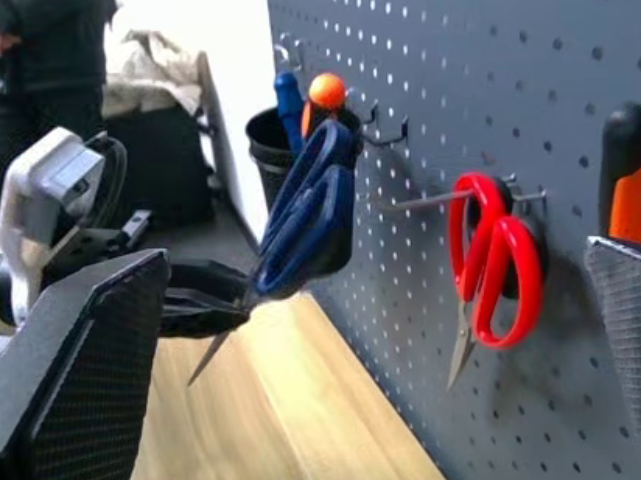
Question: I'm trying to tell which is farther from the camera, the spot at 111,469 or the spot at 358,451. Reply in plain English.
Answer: That would be the spot at 358,451.

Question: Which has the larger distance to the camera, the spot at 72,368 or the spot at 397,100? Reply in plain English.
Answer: Farther: the spot at 397,100

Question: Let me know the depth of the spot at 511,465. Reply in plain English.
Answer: Close to 0.393 metres.

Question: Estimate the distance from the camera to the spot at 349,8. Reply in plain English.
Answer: 0.452 metres.

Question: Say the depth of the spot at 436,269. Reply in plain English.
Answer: About 0.424 metres.

